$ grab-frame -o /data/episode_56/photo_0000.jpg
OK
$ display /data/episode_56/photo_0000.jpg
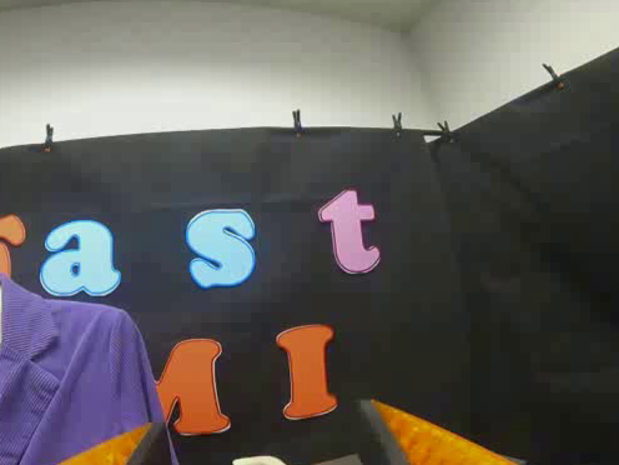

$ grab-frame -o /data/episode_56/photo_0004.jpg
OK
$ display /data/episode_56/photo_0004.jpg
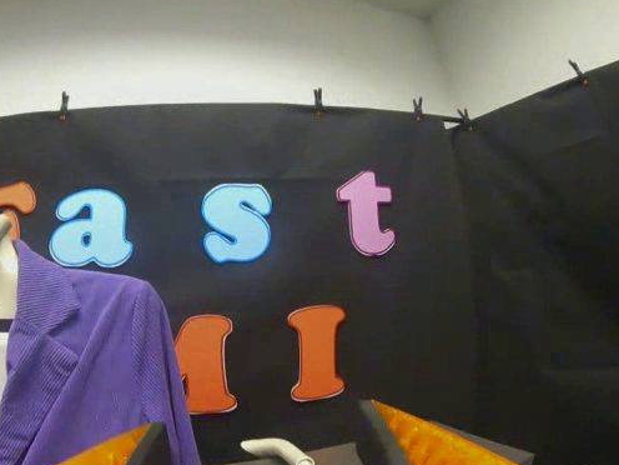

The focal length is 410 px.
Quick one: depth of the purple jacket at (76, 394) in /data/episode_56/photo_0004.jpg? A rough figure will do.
It's roughly 35 centimeters from the lens.
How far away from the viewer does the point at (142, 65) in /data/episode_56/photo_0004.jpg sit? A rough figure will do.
I'd say 127 centimeters.
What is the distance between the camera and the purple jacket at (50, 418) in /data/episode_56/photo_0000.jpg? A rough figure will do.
It's 34 centimeters away.
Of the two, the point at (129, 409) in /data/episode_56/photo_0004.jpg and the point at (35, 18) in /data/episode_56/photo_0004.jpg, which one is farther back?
The point at (35, 18) in /data/episode_56/photo_0004.jpg is farther.
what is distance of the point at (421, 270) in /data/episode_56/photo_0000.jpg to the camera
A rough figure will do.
Looks like 140 centimeters.
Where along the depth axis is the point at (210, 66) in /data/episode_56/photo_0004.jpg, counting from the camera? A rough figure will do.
It's about 137 centimeters away.
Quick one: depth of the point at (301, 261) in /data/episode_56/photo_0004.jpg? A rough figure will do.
Depth: 121 centimeters.
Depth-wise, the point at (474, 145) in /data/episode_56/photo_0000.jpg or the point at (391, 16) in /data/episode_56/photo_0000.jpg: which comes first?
The point at (474, 145) in /data/episode_56/photo_0000.jpg is nearer the lens.
